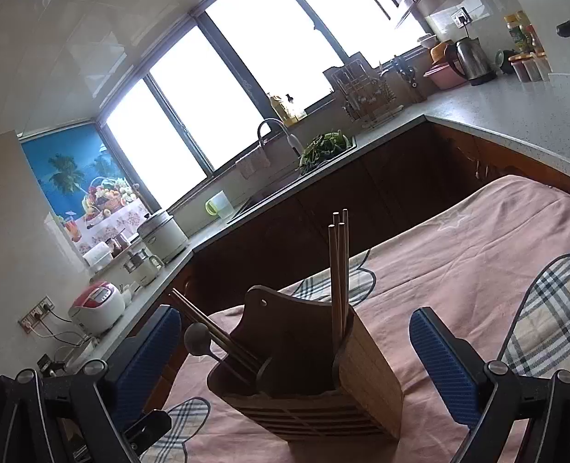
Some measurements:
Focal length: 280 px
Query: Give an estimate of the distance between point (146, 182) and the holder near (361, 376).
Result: Around 259 cm
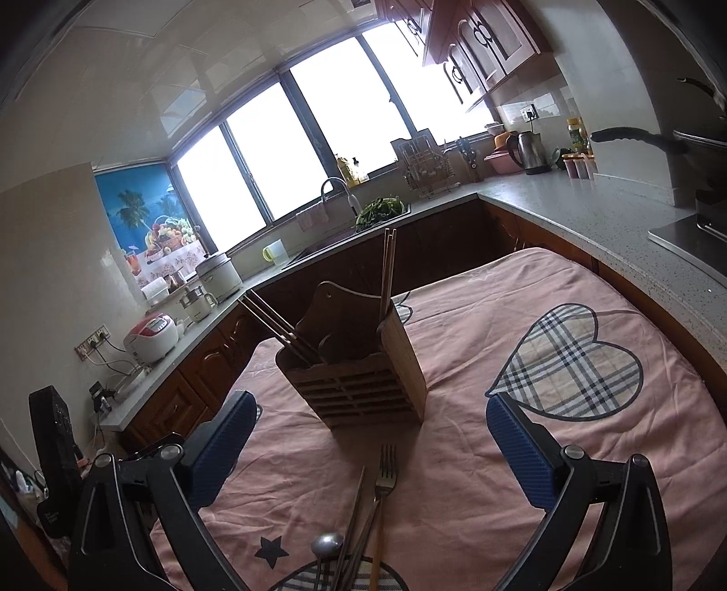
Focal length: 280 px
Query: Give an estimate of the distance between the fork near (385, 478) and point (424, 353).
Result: Around 22 cm
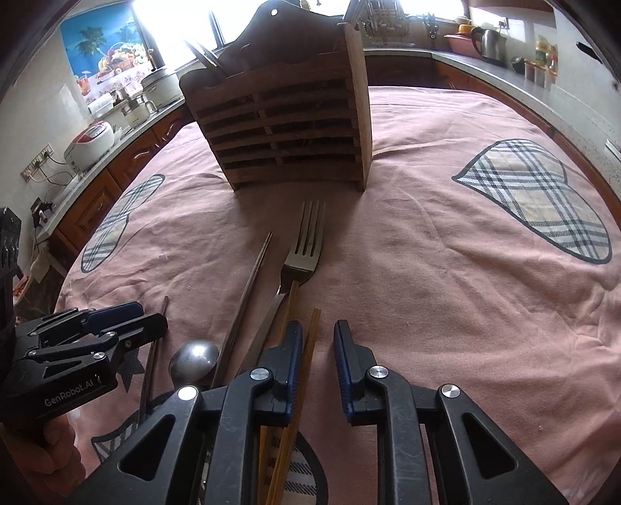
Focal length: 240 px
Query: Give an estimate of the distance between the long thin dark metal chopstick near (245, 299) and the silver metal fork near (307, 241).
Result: Around 6 cm
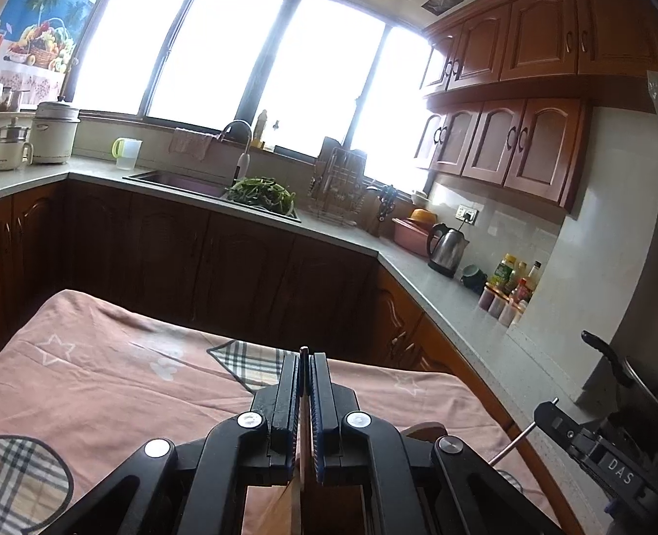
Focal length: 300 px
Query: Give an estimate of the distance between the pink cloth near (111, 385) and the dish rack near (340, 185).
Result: Around 141 cm
